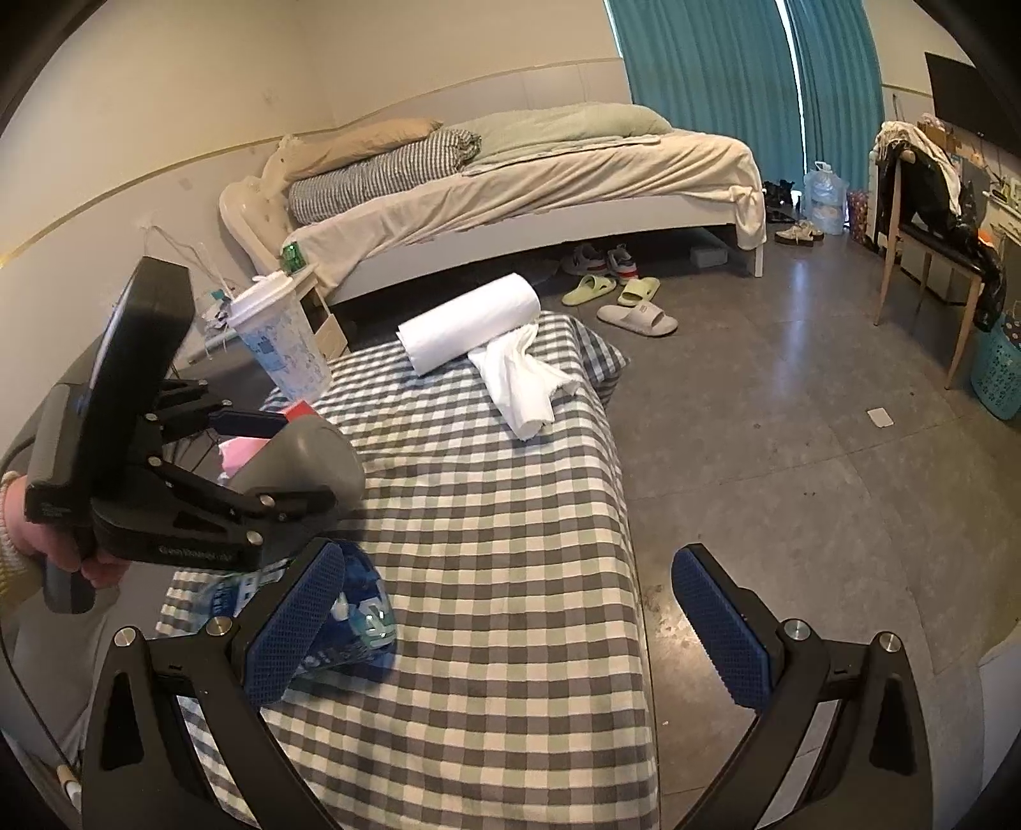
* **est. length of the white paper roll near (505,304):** 5.3 inches.
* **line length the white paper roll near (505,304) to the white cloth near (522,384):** 4.6 inches.
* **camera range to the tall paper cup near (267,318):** 12.8 inches.
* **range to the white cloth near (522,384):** 11.2 inches.
